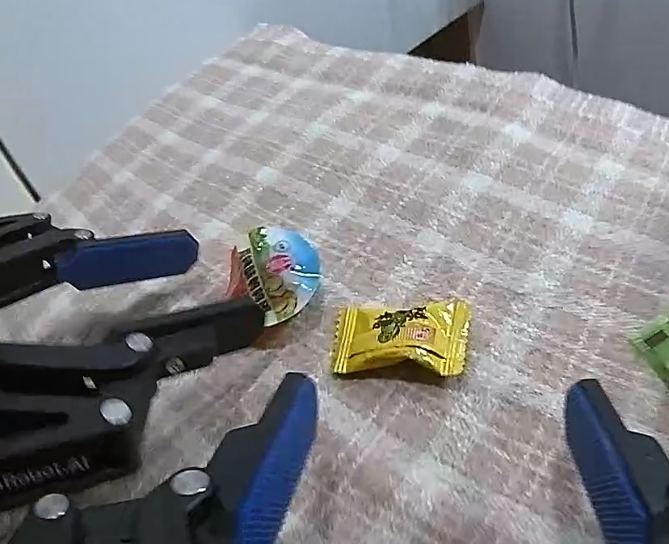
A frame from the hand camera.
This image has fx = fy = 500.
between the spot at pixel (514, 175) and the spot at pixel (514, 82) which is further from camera The spot at pixel (514, 82)
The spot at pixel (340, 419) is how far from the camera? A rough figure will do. 15 centimetres
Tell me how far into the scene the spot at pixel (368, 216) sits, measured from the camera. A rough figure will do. 20 centimetres
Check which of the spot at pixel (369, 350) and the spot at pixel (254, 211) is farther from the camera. The spot at pixel (254, 211)
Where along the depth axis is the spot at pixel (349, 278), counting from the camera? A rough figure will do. 19 centimetres
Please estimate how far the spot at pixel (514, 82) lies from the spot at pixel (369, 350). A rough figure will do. 17 centimetres
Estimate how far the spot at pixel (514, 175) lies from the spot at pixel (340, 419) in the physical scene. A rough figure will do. 12 centimetres
